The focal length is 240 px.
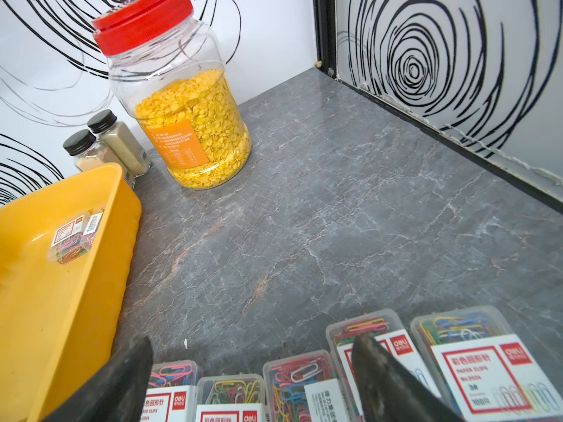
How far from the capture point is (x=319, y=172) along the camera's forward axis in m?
0.313

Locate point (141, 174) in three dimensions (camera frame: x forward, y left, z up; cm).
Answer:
(39.9, 25.6, 6.2)

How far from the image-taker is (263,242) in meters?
0.265

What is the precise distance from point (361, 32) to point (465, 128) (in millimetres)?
231

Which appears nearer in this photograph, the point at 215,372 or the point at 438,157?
the point at 215,372

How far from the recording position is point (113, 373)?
66mm

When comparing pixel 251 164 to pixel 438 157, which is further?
pixel 251 164

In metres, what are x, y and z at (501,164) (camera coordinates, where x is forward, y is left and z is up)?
(0.319, -0.259, 0.052)

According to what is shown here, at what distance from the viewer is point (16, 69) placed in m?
0.336

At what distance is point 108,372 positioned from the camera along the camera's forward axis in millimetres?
66

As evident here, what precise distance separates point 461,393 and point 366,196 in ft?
0.557

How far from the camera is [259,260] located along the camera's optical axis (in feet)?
0.831

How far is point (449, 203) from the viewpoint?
0.250 metres

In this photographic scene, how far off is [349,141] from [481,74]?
0.147m

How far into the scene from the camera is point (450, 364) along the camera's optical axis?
0.158 metres

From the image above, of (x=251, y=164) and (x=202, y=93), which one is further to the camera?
(x=251, y=164)

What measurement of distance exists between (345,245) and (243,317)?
119 millimetres

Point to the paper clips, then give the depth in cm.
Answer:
[480, 365], 15.5 cm
